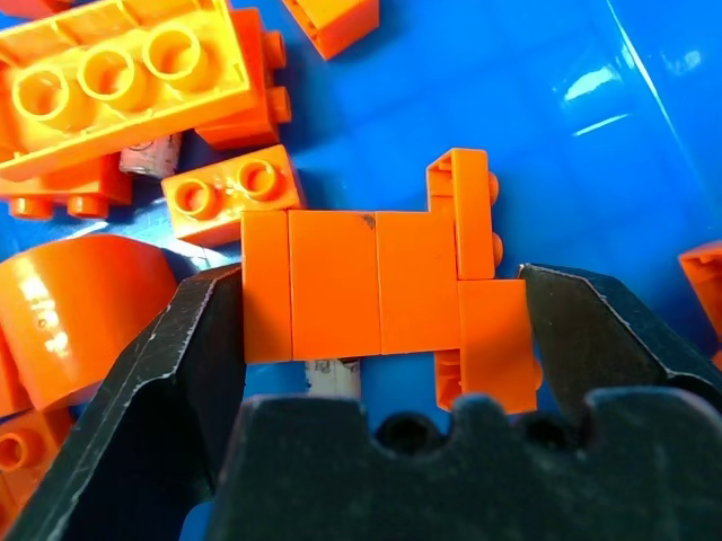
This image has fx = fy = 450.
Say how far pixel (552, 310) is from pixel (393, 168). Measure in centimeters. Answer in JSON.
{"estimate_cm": 5.4}
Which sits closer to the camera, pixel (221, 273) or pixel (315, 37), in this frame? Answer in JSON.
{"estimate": "pixel (221, 273)"}
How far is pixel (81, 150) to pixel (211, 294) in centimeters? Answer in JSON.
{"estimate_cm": 4.8}
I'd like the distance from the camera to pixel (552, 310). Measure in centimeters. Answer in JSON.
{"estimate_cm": 8.9}
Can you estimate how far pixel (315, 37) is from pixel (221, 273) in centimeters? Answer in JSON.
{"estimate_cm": 6.7}
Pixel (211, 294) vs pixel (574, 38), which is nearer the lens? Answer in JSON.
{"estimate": "pixel (211, 294)"}
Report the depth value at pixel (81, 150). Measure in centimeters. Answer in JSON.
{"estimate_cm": 9.5}
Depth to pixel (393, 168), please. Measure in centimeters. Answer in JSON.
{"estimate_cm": 11.8}
